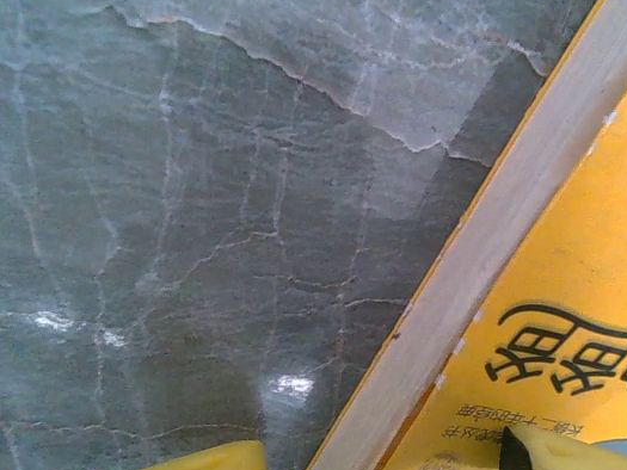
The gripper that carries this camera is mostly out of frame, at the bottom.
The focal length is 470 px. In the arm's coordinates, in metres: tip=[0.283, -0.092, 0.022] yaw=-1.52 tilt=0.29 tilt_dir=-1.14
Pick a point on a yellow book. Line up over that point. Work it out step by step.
Yellow book: pixel (614, 336)
Where the gripper would land: (382, 451)
Gap right in the image: about 0.043 m
Gap up in the image: about 0.023 m
Image right, in the arm's axes = (cos(yaw), sin(yaw)) = (cos(-1.52), sin(-1.52)) = (0.051, -0.999)
Image up, in the arm's axes = (-sin(yaw), cos(yaw)) = (0.999, 0.051)
Move = gap right * image right + gap up * image up = 0.043 * (0.051, -0.999) + 0.023 * (0.999, 0.051) = (0.025, -0.042) m
Goal = tip + move = (0.283, -0.092) + (0.025, -0.042) = (0.308, -0.134) m
Length of the move = sqrt(0.025^2 + (-0.042)^2) = 0.049 m
Lined up before the move (within 0.02 m)? 0.049 >= 0.02, so no
